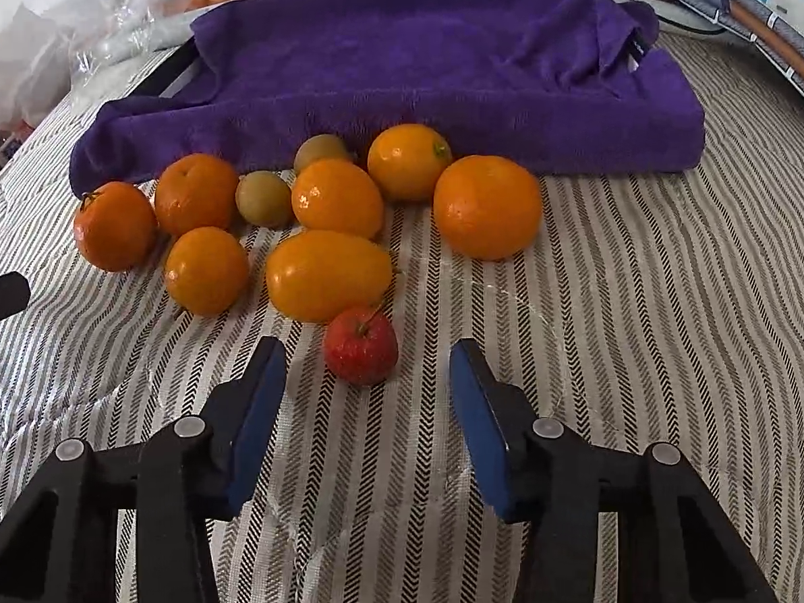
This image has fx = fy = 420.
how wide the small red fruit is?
approximately 22 mm
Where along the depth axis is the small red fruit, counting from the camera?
approximately 117 mm
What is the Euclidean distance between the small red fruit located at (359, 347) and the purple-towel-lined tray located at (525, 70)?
approximately 191 mm
